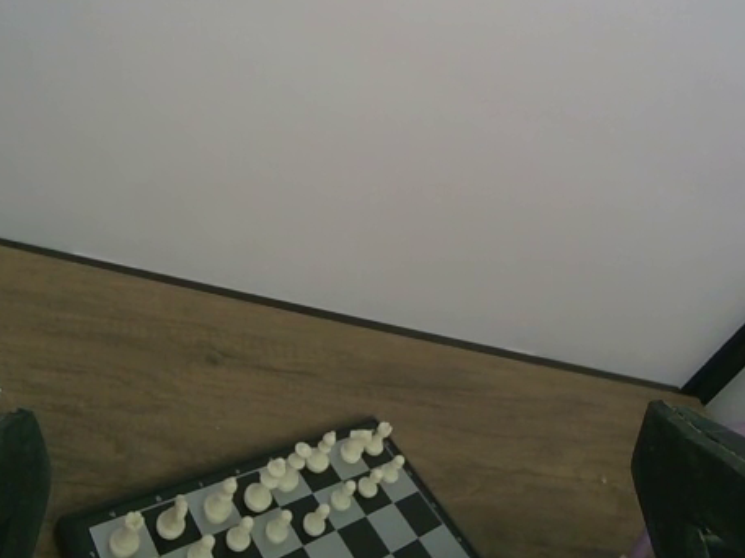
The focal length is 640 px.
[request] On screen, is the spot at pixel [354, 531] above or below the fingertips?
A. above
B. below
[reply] B. below
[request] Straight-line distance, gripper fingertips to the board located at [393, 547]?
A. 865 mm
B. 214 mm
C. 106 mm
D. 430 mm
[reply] D. 430 mm
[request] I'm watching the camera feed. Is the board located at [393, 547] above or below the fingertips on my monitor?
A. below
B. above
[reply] A. below
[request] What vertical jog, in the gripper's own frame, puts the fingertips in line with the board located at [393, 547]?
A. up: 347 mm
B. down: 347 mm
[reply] B. down: 347 mm
